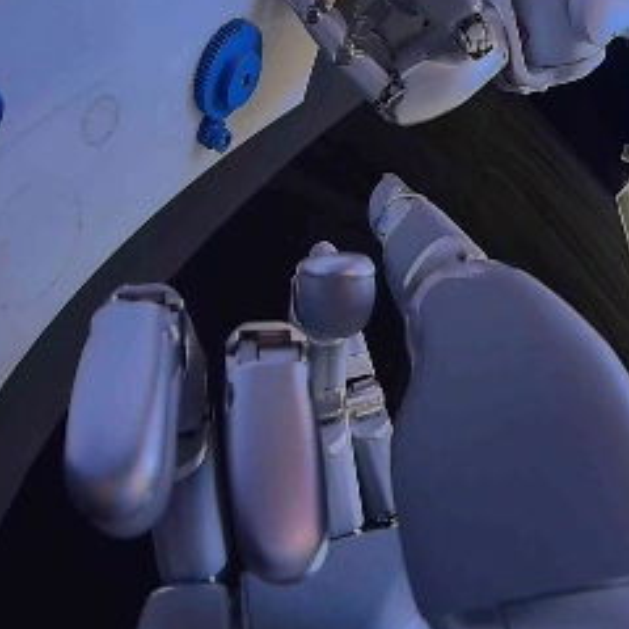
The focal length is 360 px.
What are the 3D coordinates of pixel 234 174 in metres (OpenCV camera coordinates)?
(-0.087, -0.115, 0.363)

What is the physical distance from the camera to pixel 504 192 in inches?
50.41

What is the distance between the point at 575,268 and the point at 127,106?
1.75 meters

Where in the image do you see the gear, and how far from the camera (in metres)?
[226, 72], 0.222 metres

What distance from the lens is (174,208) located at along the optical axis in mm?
293

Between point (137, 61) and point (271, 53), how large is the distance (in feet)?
0.46

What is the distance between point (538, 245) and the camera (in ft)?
4.08

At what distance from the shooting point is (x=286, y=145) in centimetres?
44.8

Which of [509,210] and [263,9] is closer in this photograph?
[263,9]

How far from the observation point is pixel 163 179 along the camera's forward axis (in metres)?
0.25

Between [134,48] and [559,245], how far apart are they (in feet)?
5.60

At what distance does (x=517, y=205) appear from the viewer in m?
1.29

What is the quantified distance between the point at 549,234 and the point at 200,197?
155.7 centimetres

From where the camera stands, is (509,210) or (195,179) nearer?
(195,179)

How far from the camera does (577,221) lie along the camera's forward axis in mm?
1612

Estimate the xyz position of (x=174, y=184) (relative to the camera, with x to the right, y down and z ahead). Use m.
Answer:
(-0.112, -0.078, 0.266)

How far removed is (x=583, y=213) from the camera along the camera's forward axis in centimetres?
173.4
